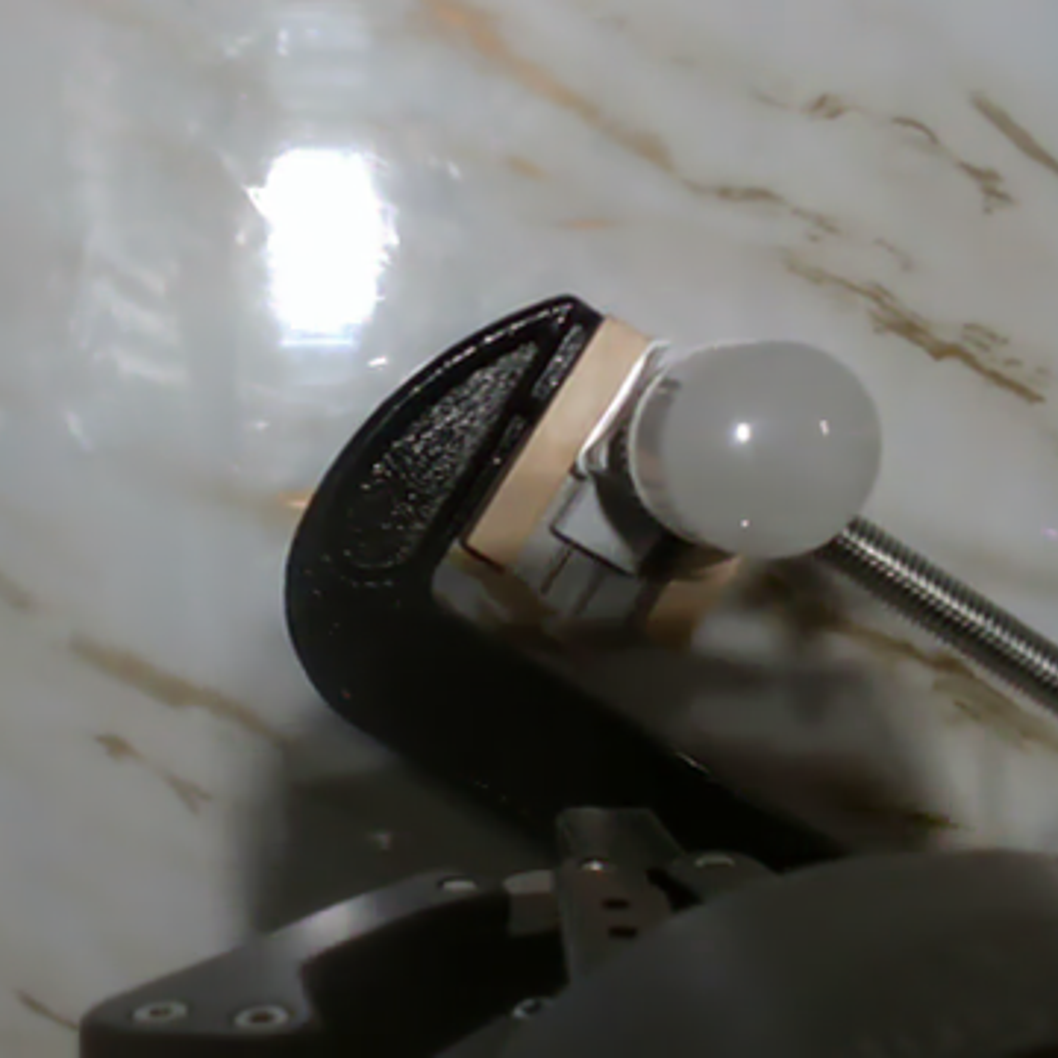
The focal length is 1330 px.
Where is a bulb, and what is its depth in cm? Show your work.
Location: (756, 445)
Edges: (627, 449), (880, 449)
Size in the image = 880 - 627 = 253 px
Physical size: about 5.5 cm
Distance from the camera = focal length * physical size / size in the image = 1330 * 5.5 / 253 = 28.9 cm
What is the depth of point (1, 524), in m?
0.394
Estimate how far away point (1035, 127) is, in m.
0.392
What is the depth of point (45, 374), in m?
0.390
